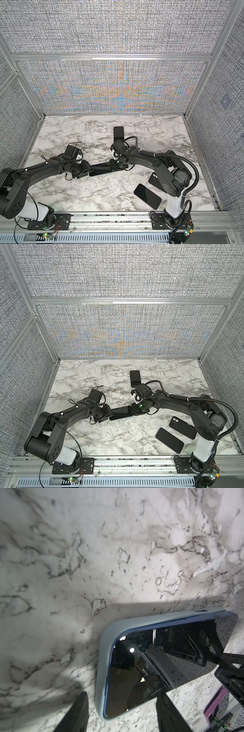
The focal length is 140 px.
Question: Check whether the end effector's approach axis comes within 4.9cm of the phone case @ (102, 664).
Options: Yes | No
Answer: Yes

